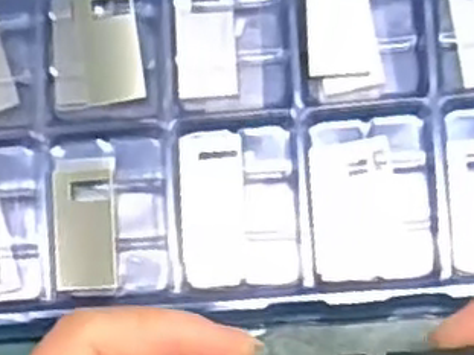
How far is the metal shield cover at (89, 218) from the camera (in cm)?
33.6
